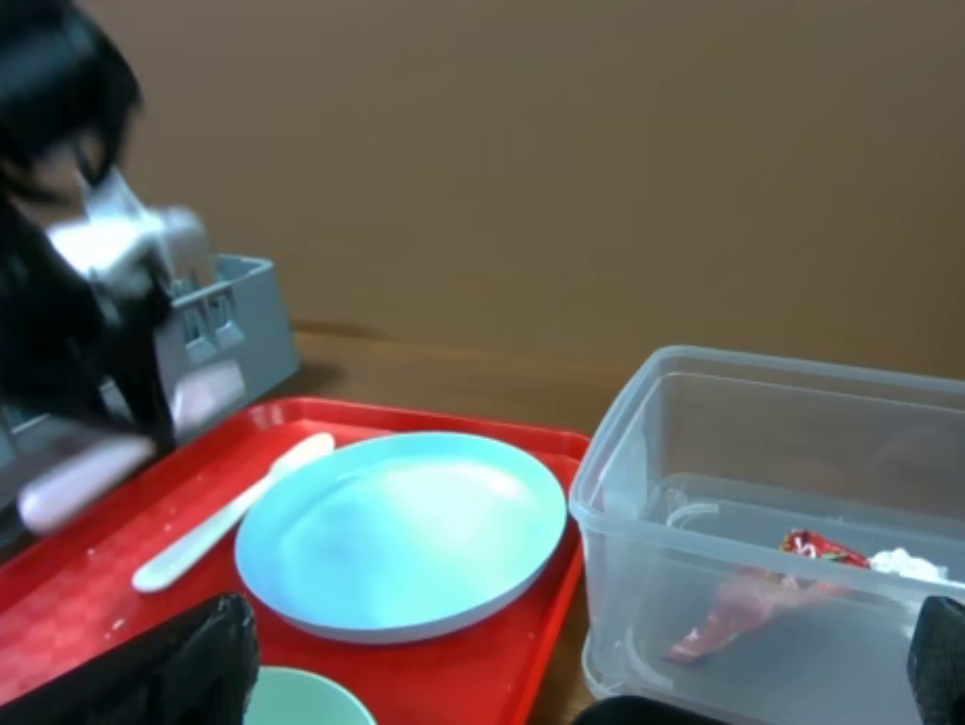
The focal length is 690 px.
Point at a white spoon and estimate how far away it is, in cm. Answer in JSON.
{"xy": [165, 567], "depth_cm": 37.0}
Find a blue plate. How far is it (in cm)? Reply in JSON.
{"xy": [401, 538], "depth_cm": 39.7}
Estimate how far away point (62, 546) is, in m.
0.379
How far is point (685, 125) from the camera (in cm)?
54.0
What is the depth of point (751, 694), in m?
0.275
